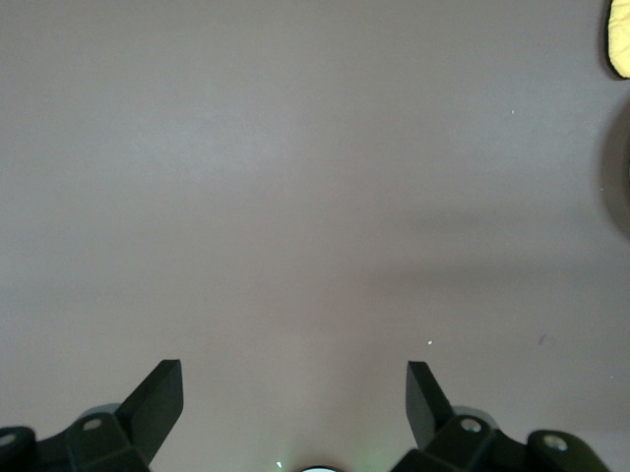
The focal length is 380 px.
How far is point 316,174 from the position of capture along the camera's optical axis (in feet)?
2.006

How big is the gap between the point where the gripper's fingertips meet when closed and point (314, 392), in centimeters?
55.7

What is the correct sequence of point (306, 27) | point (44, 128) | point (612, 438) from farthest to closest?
point (612, 438)
point (44, 128)
point (306, 27)

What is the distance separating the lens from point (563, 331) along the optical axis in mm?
640

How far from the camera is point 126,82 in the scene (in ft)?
1.970

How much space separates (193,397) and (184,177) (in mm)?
397

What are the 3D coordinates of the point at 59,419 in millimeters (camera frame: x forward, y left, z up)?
(713, 488, -338)

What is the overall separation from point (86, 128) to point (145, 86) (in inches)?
4.80

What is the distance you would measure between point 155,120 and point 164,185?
0.341 ft

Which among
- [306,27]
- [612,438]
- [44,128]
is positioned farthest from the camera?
[612,438]

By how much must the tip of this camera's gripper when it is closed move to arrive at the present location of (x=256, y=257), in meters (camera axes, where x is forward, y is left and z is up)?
(0.476, 0.093, 0.034)

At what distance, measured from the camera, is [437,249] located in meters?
0.624

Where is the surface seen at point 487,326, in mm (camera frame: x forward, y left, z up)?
(644, -288, -147)

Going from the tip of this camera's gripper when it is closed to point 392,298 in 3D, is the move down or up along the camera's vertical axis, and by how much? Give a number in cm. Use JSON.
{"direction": "down", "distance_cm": 3.6}

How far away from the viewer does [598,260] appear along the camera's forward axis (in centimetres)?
61.6

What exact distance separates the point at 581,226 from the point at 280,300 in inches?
19.91

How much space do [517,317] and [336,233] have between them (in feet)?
1.106

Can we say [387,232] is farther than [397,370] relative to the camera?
No

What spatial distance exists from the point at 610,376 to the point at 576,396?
0.066m

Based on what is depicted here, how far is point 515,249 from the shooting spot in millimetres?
619

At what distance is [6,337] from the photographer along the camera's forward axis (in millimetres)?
688

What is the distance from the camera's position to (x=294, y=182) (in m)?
0.615

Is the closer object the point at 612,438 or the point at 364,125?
the point at 364,125

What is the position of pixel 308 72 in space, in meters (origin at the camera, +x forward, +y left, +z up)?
(0.585, 0.015, 0.259)

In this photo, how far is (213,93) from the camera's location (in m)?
0.598

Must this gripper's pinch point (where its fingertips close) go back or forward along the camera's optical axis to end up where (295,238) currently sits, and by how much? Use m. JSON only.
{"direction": "forward", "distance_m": 0.467}
